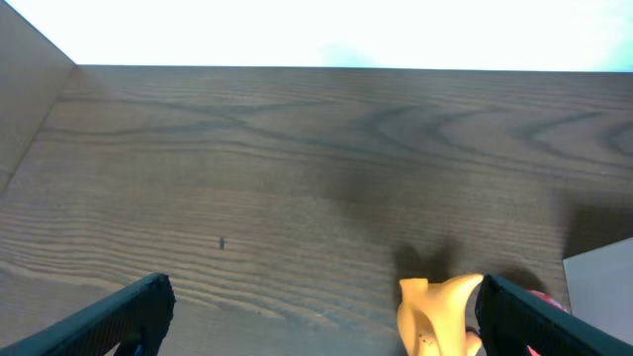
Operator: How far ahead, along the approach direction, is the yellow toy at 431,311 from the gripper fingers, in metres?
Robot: 0.127 metres
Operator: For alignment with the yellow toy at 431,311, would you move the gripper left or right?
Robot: right
